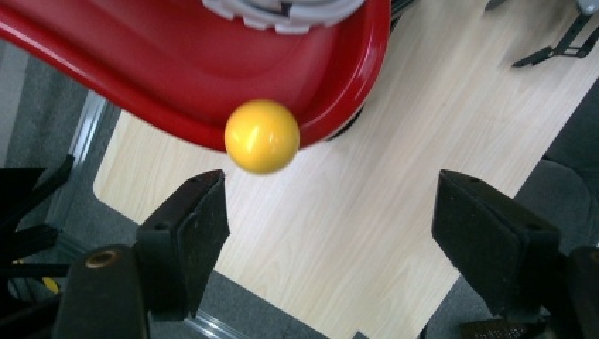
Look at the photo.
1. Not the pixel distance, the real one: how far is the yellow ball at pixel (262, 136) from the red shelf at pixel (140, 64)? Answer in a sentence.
The segment joining the yellow ball and the red shelf has a length of 6.6 cm.
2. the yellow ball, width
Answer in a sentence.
A grasp on the yellow ball requires a jaw opening of about 2.9 cm.
